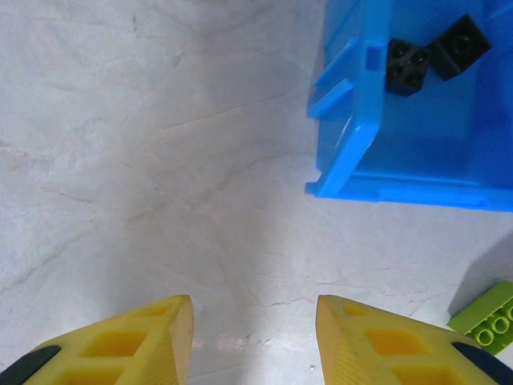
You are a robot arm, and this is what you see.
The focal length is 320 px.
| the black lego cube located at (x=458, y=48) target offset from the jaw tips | Right by 6 inches / up by 3 inches / forward by 7 inches. |
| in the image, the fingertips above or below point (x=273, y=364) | Above. |
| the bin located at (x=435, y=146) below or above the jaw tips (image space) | Above. |
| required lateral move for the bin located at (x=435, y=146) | Right. |
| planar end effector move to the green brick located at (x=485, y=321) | Right by 7 inches / down by 5 inches. |
